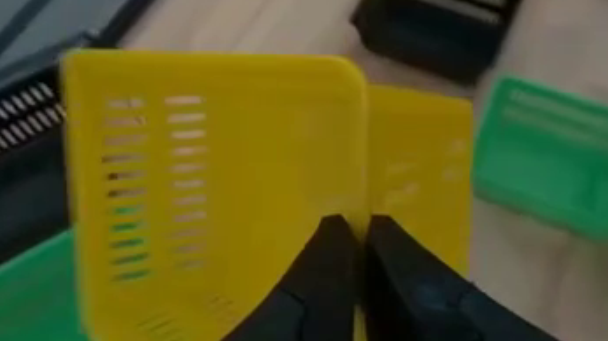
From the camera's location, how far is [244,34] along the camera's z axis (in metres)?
0.653

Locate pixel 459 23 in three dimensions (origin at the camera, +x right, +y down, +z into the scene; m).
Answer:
(0.176, -0.166, 0.634)

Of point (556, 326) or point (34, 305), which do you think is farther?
point (556, 326)

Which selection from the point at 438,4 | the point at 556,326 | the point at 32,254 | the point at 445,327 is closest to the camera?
the point at 445,327

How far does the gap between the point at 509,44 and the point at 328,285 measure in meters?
0.608

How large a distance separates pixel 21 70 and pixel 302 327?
0.411 m

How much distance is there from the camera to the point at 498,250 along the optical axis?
0.516 m

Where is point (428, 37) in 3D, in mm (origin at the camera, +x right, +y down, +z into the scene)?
(139, -149, 629)

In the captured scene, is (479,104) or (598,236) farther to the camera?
(479,104)

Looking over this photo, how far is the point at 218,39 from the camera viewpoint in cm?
65.2

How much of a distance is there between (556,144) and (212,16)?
406 millimetres

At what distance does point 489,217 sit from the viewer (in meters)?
0.530

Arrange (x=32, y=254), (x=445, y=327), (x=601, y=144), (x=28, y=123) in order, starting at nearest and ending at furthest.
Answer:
1. (x=445, y=327)
2. (x=32, y=254)
3. (x=28, y=123)
4. (x=601, y=144)

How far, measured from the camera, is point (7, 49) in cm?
179.6

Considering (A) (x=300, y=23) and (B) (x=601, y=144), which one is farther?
(A) (x=300, y=23)

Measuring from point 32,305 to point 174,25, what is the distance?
1.286ft

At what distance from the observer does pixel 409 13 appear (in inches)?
25.42

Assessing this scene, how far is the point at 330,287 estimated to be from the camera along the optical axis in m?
0.076

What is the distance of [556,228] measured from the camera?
0.522 metres

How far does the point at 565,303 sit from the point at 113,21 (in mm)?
551

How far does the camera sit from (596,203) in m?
0.528

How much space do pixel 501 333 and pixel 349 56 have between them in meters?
0.585

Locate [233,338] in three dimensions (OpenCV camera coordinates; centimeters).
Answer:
(-0.8, 1.8, 6.3)
